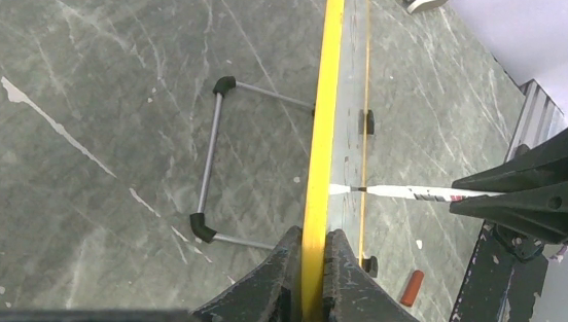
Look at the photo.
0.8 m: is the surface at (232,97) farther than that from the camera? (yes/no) No
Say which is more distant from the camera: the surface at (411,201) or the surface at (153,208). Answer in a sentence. The farther one is the surface at (411,201).
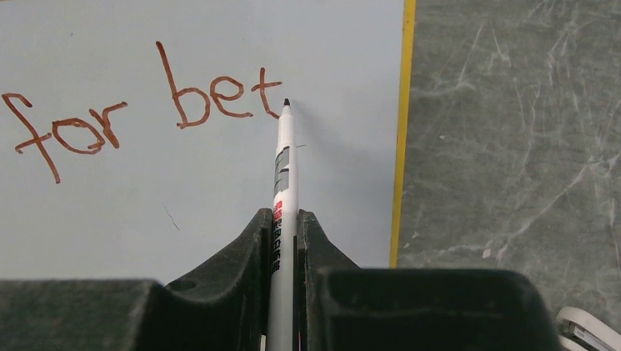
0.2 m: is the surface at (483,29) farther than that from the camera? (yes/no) Yes
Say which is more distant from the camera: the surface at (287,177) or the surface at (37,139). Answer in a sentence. The farther one is the surface at (37,139).
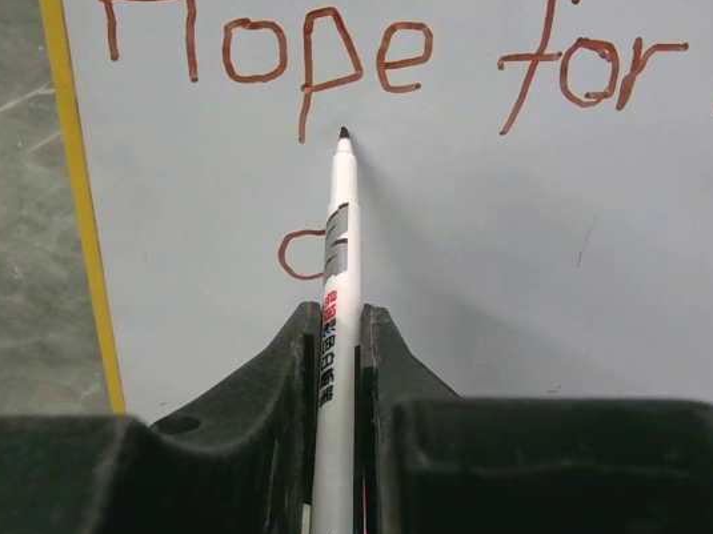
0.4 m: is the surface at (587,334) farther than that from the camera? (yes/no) No
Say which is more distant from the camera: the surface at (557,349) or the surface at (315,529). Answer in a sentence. The farther one is the surface at (557,349).
